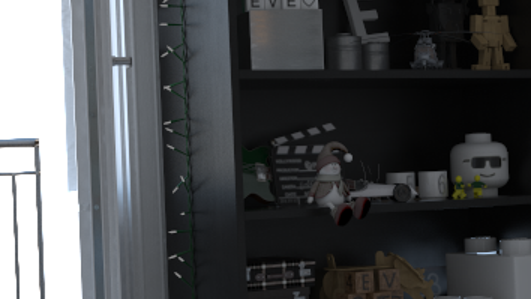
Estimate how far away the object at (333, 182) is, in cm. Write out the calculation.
Edges: (328, 142), (359, 218)
Real size ~ 18.1 cm
Apparent size = sqrt((359 - 328)**2 + (218 - 142)**2) = 82 px
Focal length ~ 1330 px
Distance from the camera = focal length * real size / apparent size = 1330 * 18.1 / 82 = 293.6 cm
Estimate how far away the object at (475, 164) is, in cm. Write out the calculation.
Edges: (479, 132), (479, 196)
Real size ~ 15.9 cm
Apparent size = 196 - 132 = 64 px
Distance from the camera = focal length * real size / apparent size = 1330 * 15.9 / 64 = 330.4 cm
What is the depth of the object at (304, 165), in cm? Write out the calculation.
Edges: (271, 160), (352, 160)
Real size ~ 19.7 cm
Apparent size = 352 - 271 = 81 px
Distance from the camera = focal length * real size / apparent size = 1330 * 19.7 / 81 = 323.5 cm
